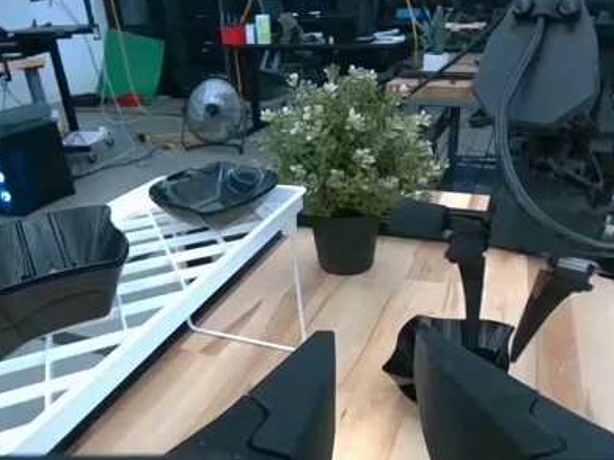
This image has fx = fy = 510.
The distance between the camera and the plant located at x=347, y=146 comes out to 0.492 m.
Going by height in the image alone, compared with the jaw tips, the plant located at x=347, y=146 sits higher.
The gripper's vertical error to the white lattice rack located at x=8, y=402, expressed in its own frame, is 0.067 m down.
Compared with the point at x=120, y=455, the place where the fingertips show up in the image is higher.
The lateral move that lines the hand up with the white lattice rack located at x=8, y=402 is 0.143 m to the left.
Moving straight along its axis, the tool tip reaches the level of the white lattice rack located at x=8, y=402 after 0.079 m.
